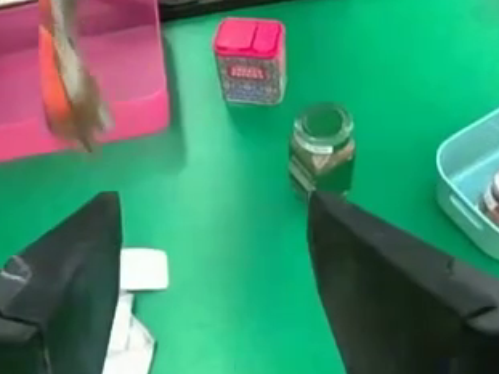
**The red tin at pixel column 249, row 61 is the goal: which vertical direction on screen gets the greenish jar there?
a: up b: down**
a

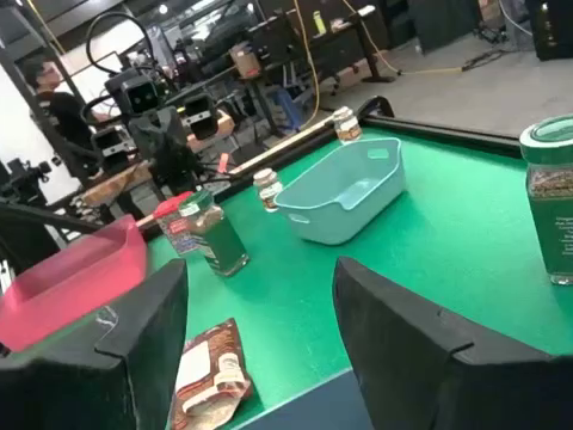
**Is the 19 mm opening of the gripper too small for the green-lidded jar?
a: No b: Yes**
b

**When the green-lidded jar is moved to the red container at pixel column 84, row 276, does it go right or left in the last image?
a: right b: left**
b

